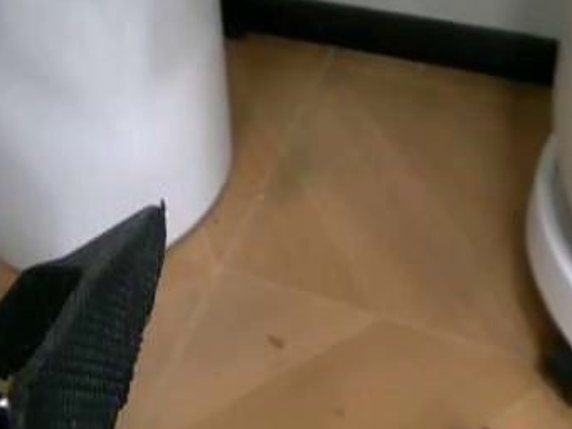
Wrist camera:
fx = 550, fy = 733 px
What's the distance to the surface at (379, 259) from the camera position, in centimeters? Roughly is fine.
Approximately 66 cm.
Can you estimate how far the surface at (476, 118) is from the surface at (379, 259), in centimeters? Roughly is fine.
Approximately 27 cm.
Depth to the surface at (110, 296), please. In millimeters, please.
About 98 mm from the camera.
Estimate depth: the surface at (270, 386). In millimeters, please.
The surface at (270, 386) sits about 573 mm away.
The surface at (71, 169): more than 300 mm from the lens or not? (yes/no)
yes
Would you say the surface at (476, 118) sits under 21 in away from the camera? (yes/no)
no
